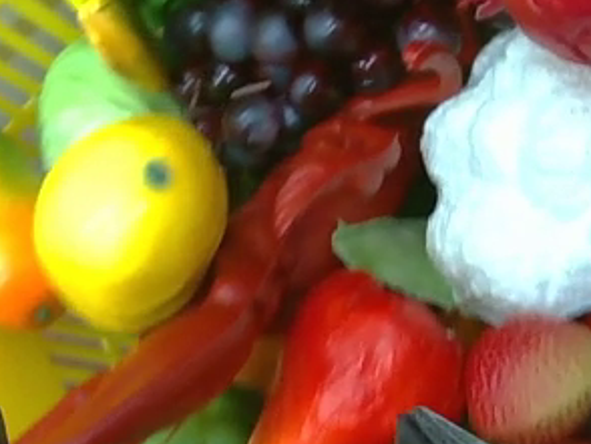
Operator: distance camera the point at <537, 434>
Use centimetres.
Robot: 21.0
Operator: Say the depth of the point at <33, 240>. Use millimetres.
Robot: 275
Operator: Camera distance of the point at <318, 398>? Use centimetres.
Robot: 22.3
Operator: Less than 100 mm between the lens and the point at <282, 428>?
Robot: No.
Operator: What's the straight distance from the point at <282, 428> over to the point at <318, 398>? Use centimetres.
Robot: 1.6
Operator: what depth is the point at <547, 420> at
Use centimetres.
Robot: 20.9
